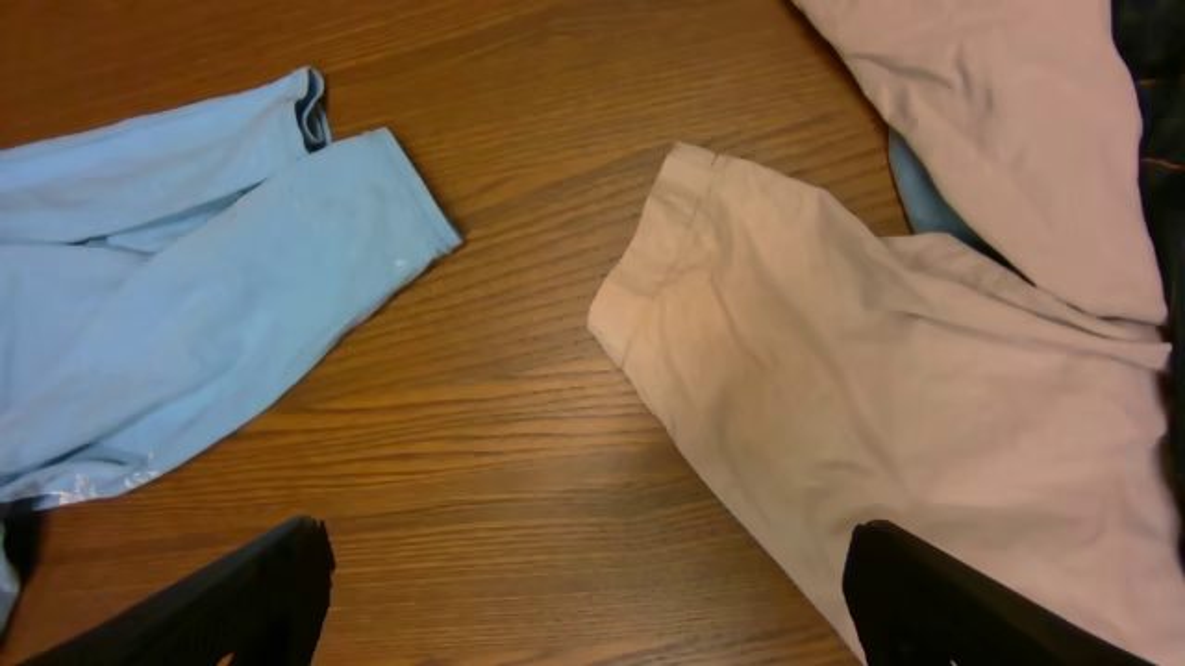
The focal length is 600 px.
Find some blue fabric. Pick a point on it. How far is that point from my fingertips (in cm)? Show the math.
Where the fingertips would meet: at (586, 551), depth ≈ 9.5 cm
Blue fabric: at (208, 246), depth ≈ 37.0 cm
Forward = object depth - fingertip depth = 37.0 - 9.5 = 27.5 cm
Right of the fingertips ≈ -23.5 cm
Down from the fingertips ≈ -8.7 cm
Straight-line distance = √(forward² + right² + down²) = √(27.5² + (-23.5)² + (-8.7)²) = 37.2 cm
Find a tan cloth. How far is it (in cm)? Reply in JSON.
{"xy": [993, 76], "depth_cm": 28.9}
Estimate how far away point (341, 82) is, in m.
0.390
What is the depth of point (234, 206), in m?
0.372
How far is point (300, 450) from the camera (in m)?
0.381
